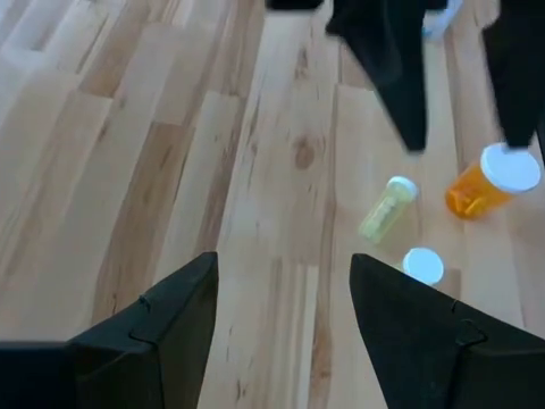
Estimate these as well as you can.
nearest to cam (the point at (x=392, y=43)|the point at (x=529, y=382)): point at (x=529, y=382)
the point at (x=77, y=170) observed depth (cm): 31.8
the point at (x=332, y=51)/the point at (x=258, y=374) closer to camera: point at (x=258, y=374)
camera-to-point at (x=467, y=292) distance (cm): 31.5
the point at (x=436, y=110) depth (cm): 40.2
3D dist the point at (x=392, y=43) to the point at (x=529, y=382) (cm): 16.7
